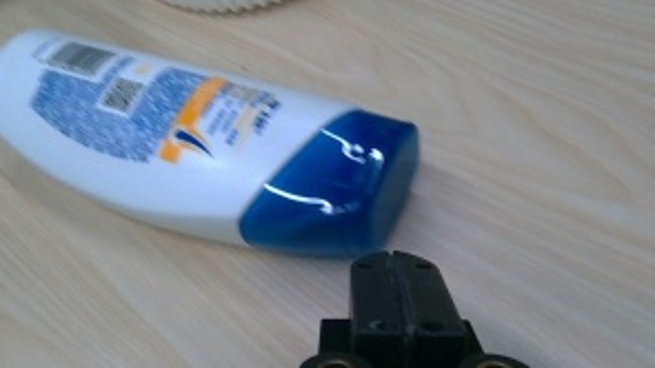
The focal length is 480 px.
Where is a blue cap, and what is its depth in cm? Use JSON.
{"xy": [323, 211], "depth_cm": 13.7}
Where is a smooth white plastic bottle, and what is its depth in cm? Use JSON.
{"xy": [243, 160], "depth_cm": 14.4}
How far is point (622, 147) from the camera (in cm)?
16.9
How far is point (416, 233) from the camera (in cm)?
16.3
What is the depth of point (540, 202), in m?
0.16
